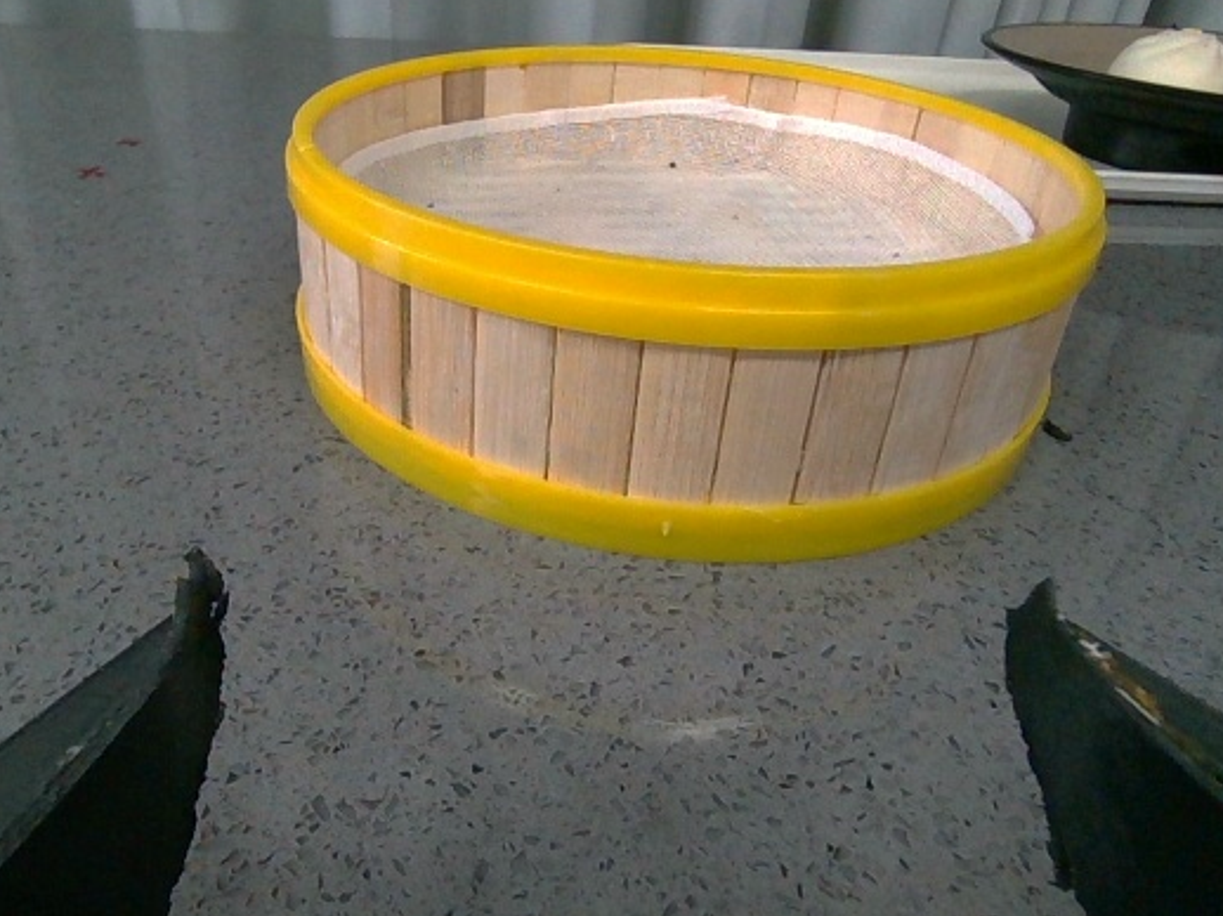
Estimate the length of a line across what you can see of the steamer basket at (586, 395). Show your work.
Real size ≈ 17.7 cm
Edge pixels: (300, 261), (1055, 345)
Size in the image = √((1055 - 300)² + (345 - 261)²) = 760 px
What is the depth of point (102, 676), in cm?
8.3
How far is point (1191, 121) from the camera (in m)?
0.422
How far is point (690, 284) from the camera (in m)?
0.173
